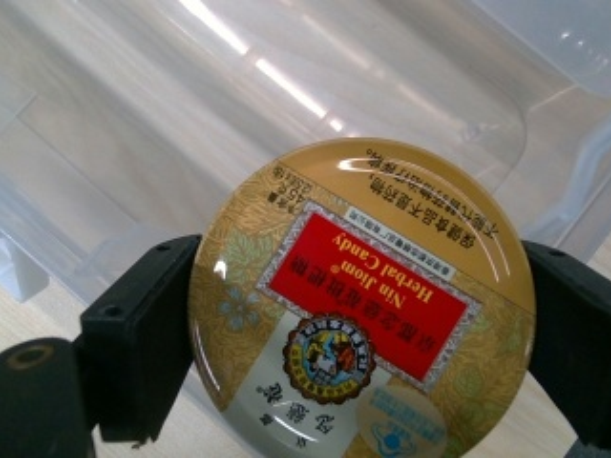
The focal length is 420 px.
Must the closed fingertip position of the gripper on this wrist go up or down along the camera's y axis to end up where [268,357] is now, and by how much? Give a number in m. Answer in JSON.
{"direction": "down", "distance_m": 0.018}

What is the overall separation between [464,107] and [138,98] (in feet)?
0.57

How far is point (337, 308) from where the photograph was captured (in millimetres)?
79

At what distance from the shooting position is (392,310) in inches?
3.07

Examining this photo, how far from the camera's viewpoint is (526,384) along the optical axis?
20.3 cm

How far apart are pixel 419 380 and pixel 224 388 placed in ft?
0.12

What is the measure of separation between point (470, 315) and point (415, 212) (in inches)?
0.86

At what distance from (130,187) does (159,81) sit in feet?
0.19

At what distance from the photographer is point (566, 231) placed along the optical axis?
0.21 meters

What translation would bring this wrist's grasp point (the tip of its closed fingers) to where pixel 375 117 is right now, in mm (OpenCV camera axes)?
(27, -65, 106)

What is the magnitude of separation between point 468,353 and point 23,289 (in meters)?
0.14

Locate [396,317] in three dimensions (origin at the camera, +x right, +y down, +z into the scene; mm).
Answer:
(17, 17, 78)

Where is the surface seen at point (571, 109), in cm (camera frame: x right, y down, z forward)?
(14.3, -6.4, 22.0)

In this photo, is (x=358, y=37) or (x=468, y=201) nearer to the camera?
(x=468, y=201)

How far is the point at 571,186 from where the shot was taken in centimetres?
21.6

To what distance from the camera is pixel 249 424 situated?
7.9 cm

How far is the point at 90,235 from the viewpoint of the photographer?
0.21 meters

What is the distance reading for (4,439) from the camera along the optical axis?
0.153 feet

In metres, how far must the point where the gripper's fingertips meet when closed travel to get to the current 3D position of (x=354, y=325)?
0.04

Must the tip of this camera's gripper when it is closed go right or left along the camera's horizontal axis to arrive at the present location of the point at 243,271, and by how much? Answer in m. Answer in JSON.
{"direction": "left", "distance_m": 0.022}

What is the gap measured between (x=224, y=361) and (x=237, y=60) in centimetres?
18.4

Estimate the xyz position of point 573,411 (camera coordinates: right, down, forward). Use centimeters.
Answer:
(4.8, 3.3, 7.3)

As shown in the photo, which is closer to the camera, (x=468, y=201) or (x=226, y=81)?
(x=468, y=201)

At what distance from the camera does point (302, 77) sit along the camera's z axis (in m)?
0.22
